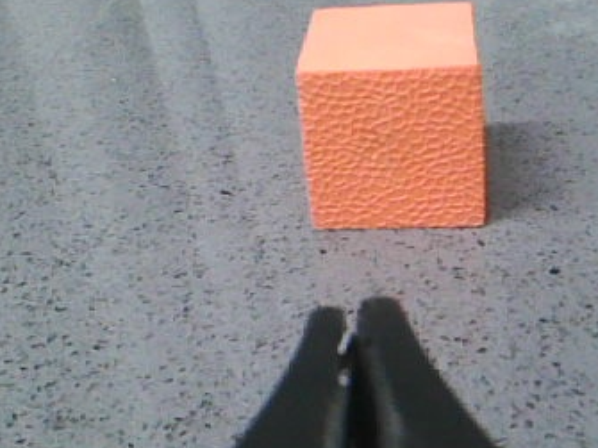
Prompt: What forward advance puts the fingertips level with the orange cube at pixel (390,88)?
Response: That'd be 16.5 cm.

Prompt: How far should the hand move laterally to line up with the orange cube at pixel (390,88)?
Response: Roughly 0.8 cm to the right for the orange cube at pixel (390,88).

